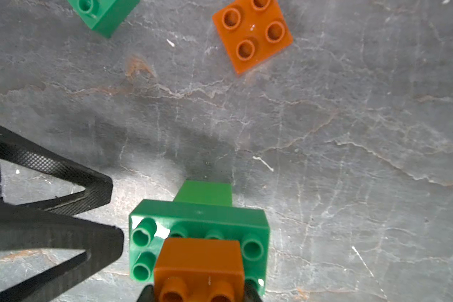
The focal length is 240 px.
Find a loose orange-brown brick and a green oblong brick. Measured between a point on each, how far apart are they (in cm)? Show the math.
Loose orange-brown brick: pixel (252, 26), depth ≈ 12.5 cm
Green oblong brick: pixel (198, 216), depth ≈ 11.0 cm
Difference in the image plane ≈ 9.3 cm
Depth difference = 12.5 - 11.0 = 1.5 cm
Total distance = √(difference in the image plane² + depth difference²) = √(9.3² + 1.5²) = 9.4 cm
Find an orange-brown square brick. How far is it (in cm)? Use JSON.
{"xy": [198, 264], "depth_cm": 8.6}
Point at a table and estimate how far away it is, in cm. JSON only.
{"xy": [382, 137], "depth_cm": 14.3}
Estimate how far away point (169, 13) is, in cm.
14.7
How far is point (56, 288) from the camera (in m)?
0.099
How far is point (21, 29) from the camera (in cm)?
16.1
